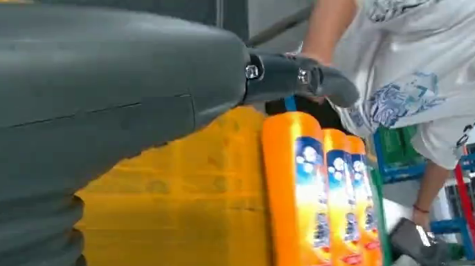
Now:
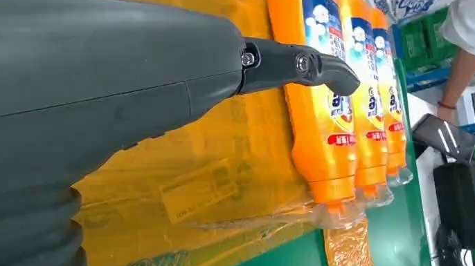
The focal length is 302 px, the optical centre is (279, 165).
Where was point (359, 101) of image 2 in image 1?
[337, 226]
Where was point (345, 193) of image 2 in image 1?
out of view
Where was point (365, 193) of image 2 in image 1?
out of view
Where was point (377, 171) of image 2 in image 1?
out of view
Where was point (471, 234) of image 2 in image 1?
out of view
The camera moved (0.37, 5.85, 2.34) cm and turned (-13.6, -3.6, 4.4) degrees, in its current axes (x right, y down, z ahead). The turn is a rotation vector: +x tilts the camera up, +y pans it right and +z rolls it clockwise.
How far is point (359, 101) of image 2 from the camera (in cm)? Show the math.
Same point in image 1: (337, 226)
Lens distortion: small
Without the rotation = (337, 226) rotated by (13.6, 3.6, -4.4) degrees = (358, 149)
Disparity in y = 149 - 101 = 48 px
Pixels from centre = 149 - 165 = -16 px
Depth = (focal length × move down - pixels from centre × move ahead) / disparity = (302 × 5.85 - (-16) × 2.34) / 48 = (1766.7 - (-37.44)) / 48 = 1804.14 / 48 = 37.6 cm
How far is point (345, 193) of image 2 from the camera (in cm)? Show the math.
Same point in image 1: out of view, so can't triangulate
Depth by eye ≈ 32.8 cm
